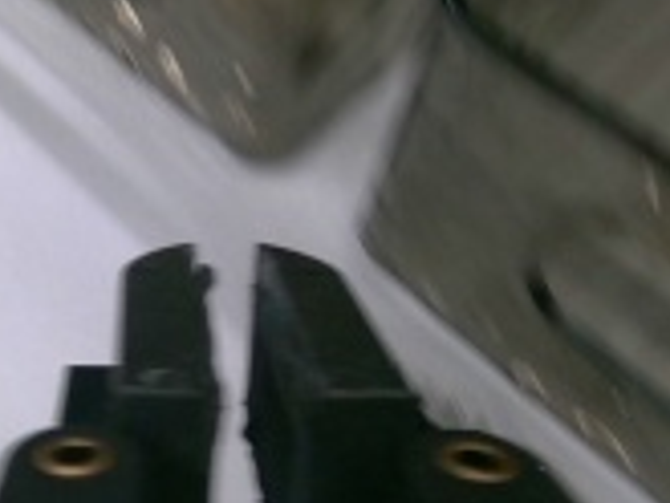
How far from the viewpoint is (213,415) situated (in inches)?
2.96

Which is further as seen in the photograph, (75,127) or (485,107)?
(75,127)

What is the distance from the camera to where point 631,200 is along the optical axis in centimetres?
12.8

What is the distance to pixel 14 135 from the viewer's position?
0.645 feet

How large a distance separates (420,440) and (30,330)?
0.124m

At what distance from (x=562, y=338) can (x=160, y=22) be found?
0.098 meters

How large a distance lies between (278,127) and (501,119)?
65 millimetres

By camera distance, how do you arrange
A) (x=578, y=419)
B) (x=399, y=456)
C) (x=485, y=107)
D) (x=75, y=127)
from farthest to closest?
(x=75, y=127) > (x=578, y=419) > (x=485, y=107) > (x=399, y=456)

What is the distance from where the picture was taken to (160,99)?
0.673 ft

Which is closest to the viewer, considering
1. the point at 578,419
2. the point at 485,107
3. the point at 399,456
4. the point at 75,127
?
the point at 399,456

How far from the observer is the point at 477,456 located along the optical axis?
2.93 inches

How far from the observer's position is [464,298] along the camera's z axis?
17.6cm

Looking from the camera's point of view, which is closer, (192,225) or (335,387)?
(335,387)

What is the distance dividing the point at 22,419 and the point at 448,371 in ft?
0.282

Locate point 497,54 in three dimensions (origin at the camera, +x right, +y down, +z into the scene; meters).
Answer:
(0.021, -0.026, 0.124)

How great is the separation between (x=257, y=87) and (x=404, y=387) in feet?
0.363

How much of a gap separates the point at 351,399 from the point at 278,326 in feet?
0.050

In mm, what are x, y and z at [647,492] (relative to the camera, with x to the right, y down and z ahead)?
(56, 45, 180)

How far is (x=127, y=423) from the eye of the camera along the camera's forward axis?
0.073 meters

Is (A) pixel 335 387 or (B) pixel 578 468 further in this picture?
(B) pixel 578 468

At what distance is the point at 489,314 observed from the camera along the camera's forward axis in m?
0.173

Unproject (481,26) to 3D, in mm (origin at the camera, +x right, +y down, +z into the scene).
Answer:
(19, -30, 125)

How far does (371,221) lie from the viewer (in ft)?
0.594
